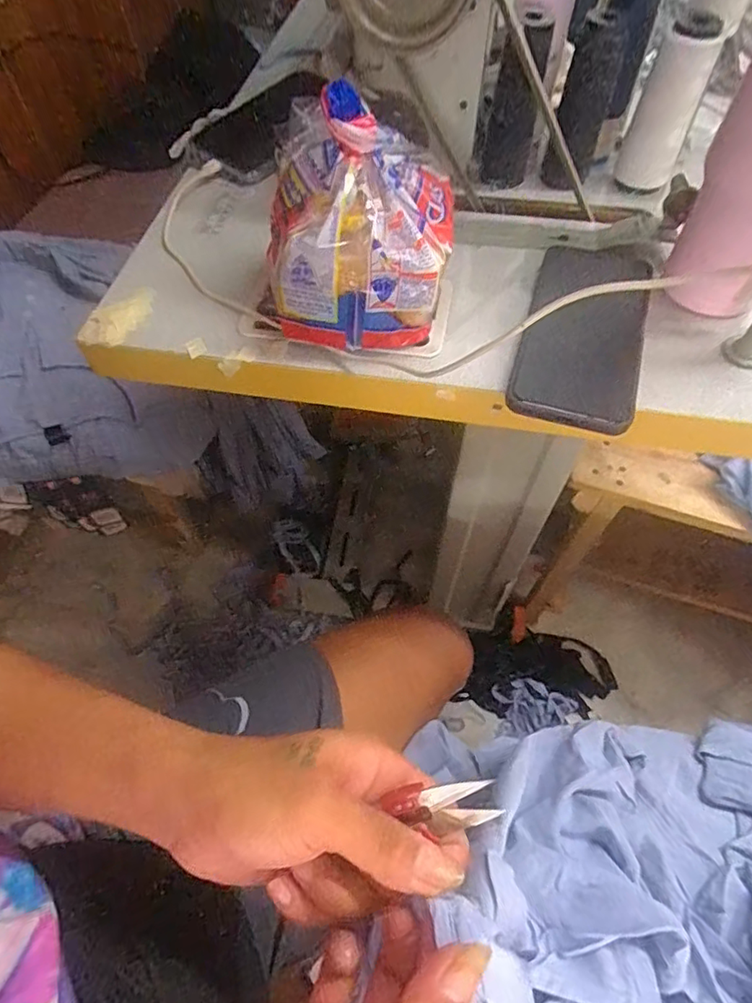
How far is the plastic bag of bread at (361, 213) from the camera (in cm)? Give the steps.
Endpoints: (342, 77), (342, 350)
Real size ≈ 17.7 cm
Size in the image = 350 - 77 = 273 px
Focal length ≈ 550 px
Distance from the camera = focal length × real size / size in the image = 550 × 17.7 / 273 = 35.7 cm
